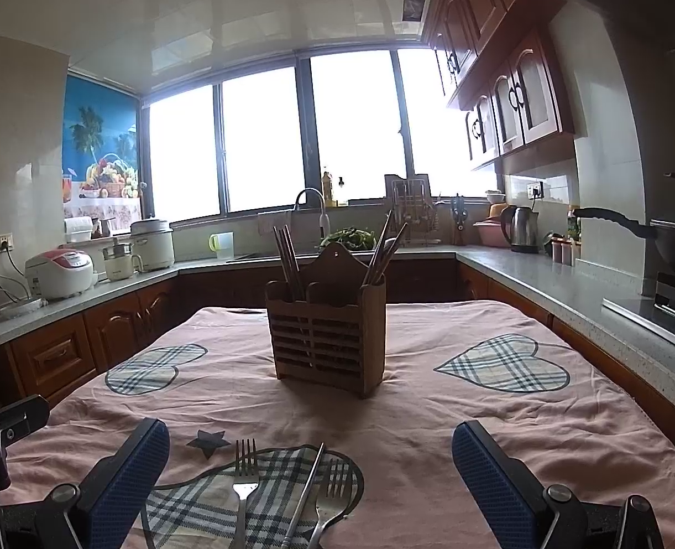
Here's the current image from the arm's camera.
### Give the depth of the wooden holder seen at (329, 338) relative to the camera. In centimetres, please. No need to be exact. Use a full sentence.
Seen from the camera, the wooden holder seen at (329, 338) lies at a depth of 42 cm.

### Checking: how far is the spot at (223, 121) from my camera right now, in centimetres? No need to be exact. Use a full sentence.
The camera is separated from the spot at (223, 121) by 233 cm.

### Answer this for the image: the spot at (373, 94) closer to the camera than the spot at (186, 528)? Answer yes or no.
No.

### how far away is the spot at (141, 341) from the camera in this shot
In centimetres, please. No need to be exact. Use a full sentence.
The camera sees the spot at (141, 341) at a depth of 136 cm.

